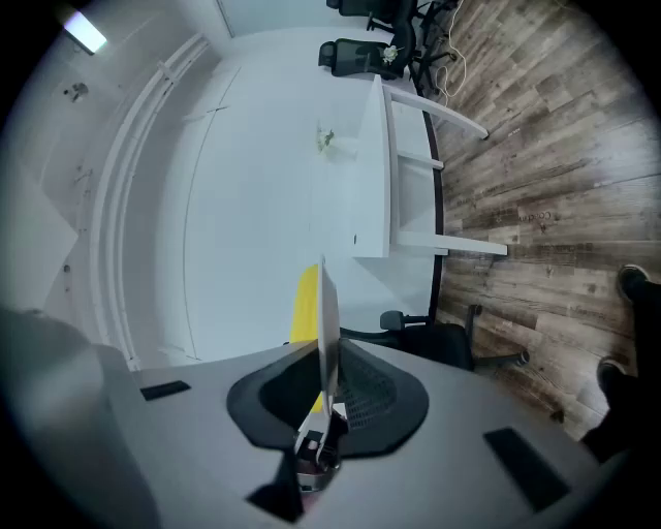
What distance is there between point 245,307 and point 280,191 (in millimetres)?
940

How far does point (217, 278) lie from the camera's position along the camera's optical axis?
110.6 cm

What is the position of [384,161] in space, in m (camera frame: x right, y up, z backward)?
(0.196, 0.369, -0.488)

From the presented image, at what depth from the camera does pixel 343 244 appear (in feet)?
3.685

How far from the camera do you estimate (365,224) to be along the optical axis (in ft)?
2.479

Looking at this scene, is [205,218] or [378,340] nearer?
[378,340]

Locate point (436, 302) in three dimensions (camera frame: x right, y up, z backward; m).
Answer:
(0.915, -0.333, -1.178)

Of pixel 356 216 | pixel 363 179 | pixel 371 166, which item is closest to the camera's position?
pixel 371 166

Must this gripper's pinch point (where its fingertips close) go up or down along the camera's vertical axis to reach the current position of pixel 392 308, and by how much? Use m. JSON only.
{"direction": "down", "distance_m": 0.303}

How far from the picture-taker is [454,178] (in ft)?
3.092

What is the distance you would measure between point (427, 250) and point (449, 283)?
1.062 ft

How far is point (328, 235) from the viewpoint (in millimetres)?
1116

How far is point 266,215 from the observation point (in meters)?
1.095

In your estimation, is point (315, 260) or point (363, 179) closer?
point (363, 179)

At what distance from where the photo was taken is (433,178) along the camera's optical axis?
1117 millimetres

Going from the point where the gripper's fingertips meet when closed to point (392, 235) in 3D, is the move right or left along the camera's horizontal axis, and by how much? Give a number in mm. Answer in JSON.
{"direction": "right", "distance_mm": 227}

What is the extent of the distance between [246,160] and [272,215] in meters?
0.558

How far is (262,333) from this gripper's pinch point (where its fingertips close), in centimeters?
127.4

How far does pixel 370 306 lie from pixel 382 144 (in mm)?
1036

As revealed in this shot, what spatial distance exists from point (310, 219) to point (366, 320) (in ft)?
2.894

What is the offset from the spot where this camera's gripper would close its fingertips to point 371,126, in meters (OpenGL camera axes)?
(0.213, 0.742, -0.515)

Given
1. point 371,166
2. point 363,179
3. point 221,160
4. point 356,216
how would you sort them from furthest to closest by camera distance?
point 221,160 → point 356,216 → point 363,179 → point 371,166

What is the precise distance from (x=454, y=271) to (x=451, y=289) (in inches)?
5.79

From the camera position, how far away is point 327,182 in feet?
3.592

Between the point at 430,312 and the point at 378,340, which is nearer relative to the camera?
the point at 378,340

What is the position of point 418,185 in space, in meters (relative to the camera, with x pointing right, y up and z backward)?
(0.737, 0.652, -1.119)

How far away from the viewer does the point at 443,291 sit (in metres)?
1.118
